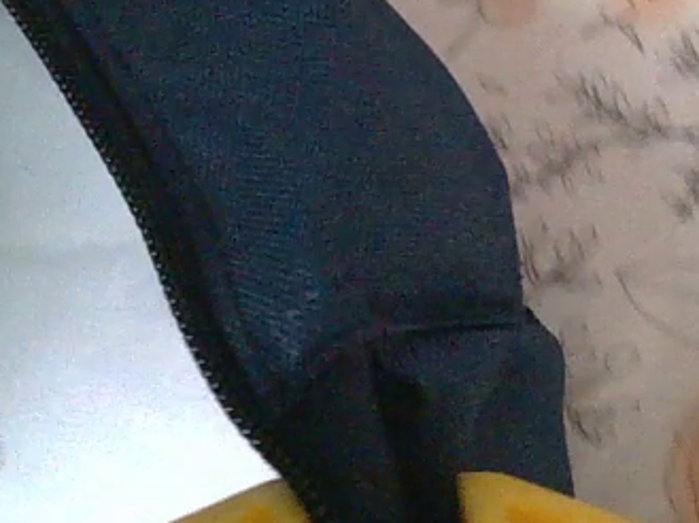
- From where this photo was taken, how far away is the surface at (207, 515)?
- Somewhere near 8.2cm.
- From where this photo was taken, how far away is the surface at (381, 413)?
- Somewhere near 8.9cm.
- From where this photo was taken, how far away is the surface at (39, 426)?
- Somewhere near 20.0cm.
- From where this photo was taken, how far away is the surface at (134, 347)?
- Somewhere near 19.2cm.
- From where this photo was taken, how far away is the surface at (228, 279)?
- Somewhere near 8.2cm.
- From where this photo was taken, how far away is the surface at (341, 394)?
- Somewhere near 8.6cm.
